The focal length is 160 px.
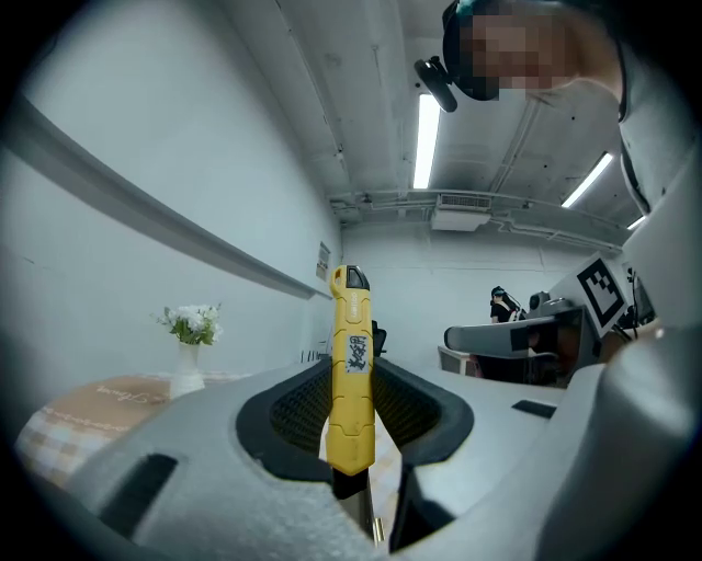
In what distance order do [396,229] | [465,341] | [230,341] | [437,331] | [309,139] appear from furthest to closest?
[396,229]
[437,331]
[309,139]
[230,341]
[465,341]

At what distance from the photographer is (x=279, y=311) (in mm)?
1690

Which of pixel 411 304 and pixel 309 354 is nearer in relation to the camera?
pixel 309 354

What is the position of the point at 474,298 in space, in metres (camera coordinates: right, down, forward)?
(2.158, 0.385, 2.429)

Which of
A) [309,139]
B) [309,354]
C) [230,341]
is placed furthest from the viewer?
[309,354]

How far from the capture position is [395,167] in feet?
6.86

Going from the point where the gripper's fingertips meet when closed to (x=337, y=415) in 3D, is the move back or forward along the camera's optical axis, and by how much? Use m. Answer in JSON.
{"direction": "back", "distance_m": 0.027}

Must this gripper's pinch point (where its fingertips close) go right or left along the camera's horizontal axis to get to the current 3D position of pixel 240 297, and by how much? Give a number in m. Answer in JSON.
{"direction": "left", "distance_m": 0.890}

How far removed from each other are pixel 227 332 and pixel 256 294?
0.42 metres

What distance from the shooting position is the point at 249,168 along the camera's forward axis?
3.380 ft

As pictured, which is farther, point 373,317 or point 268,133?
point 373,317

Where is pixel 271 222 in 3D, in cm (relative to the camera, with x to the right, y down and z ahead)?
(-68.5, -47.4, 135.0)

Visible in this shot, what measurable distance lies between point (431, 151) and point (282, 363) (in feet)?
9.29

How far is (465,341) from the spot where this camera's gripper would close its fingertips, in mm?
100

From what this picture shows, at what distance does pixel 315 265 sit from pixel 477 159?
2842mm

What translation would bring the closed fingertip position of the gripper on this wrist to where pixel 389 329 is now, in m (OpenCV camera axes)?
(0.674, 0.828, 2.512)

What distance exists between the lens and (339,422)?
80mm

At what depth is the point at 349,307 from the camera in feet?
0.39

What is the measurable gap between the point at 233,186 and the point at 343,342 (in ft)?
4.33

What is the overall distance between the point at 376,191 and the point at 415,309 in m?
1.98

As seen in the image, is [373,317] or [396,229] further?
[396,229]

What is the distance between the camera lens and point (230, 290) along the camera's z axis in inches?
43.74

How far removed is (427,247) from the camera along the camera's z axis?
111.79 inches

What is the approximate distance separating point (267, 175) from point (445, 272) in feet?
9.61

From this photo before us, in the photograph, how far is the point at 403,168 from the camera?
6.495ft

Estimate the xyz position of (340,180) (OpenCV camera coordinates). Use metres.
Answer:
(-0.121, -1.423, 2.238)

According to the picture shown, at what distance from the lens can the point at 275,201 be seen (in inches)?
54.41
